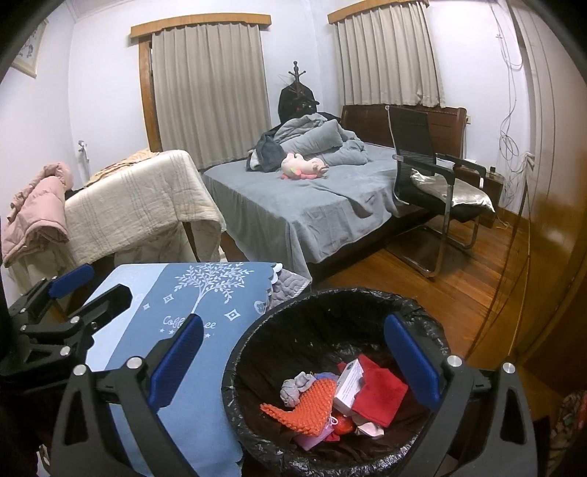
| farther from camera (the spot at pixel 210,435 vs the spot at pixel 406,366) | the spot at pixel 210,435 |
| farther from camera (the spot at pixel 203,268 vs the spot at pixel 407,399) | the spot at pixel 203,268 |
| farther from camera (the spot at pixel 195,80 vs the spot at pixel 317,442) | the spot at pixel 195,80 |
